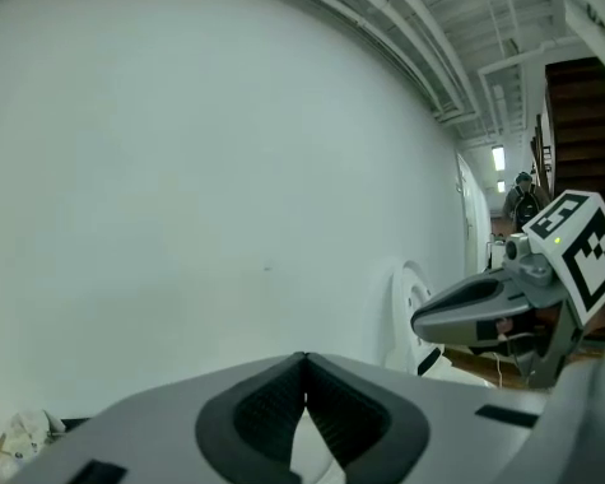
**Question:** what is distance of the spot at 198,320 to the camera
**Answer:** The camera is 43.0 centimeters from the spot at 198,320.

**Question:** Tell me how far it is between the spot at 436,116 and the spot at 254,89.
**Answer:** Approximately 225.1 centimeters.

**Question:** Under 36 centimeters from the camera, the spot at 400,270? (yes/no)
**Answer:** no

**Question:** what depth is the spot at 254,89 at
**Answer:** That's 56.5 centimeters.

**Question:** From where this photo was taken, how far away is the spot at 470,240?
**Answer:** The depth is 231.9 centimeters.

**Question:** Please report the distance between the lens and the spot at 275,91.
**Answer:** Around 61.3 centimeters.

